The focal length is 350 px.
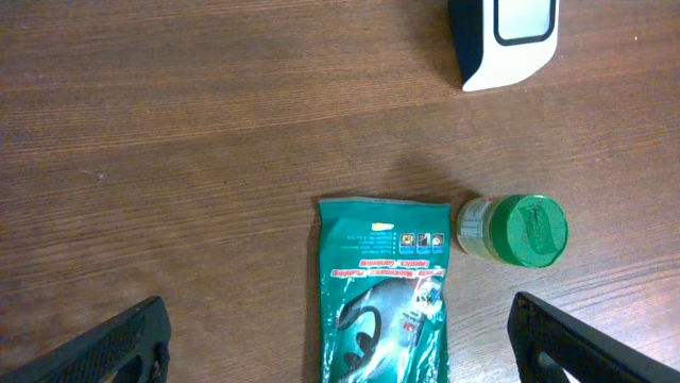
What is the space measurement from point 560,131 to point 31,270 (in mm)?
565

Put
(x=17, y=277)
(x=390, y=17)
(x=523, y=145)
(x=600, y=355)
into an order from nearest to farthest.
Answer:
(x=600, y=355) < (x=17, y=277) < (x=390, y=17) < (x=523, y=145)

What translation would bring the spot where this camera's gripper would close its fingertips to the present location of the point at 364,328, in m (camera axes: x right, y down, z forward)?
(0.023, 0.098, 0.238)

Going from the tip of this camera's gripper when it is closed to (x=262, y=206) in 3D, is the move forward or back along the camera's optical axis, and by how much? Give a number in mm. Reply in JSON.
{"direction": "forward", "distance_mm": 238}

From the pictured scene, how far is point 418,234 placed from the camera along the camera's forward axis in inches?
13.64

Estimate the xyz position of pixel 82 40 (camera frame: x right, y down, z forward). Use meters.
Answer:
(-0.233, -0.135, 0.306)

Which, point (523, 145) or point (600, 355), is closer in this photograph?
point (600, 355)

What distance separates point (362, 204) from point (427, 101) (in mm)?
140

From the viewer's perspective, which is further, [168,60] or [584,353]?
[168,60]

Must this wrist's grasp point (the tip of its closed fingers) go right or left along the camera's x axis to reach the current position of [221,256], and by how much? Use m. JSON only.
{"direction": "left", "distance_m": 0.111}

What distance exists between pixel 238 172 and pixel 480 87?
0.284 m

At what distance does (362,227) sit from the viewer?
338 mm

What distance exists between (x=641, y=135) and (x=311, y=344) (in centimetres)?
49.5

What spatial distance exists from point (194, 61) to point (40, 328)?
266 mm

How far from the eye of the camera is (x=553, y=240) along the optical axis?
30.8 centimetres

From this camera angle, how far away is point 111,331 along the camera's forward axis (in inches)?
2.83

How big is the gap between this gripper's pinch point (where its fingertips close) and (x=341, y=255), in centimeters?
24.0

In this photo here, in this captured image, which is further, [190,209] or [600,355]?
[190,209]

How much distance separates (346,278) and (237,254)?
106 mm

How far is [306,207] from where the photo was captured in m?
0.343

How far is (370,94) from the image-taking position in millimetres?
367

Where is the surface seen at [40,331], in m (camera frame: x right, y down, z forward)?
(-0.251, 0.116, 0.284)

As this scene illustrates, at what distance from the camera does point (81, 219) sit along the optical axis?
297 mm

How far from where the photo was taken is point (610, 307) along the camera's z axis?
1.383 ft

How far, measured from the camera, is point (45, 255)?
289 millimetres

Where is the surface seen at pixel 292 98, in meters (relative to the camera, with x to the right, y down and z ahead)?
(-0.049, -0.094, 0.347)

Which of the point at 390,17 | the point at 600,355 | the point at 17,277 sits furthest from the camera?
the point at 390,17
